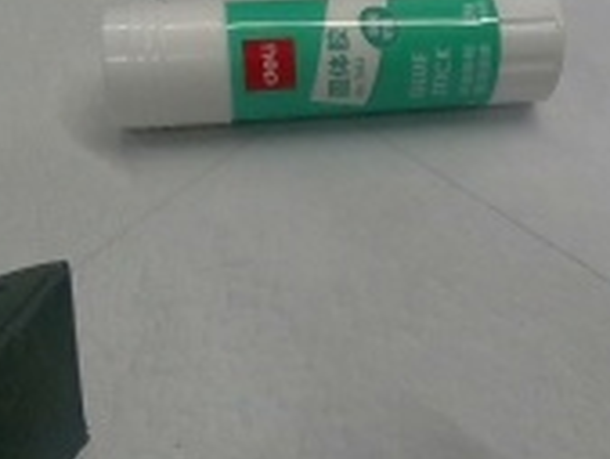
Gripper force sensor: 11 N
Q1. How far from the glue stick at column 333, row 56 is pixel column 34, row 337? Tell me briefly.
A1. About 3.9 inches.

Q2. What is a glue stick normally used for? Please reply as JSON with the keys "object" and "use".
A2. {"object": "glue stick", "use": "sticking paper and other light materials together"}

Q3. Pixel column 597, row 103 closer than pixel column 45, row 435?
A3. Nope

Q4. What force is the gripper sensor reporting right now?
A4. 11 N

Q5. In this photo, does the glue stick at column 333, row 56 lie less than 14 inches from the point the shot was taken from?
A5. Yep

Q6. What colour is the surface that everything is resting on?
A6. The surface is a light grey.

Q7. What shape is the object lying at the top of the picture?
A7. A long cylinder.

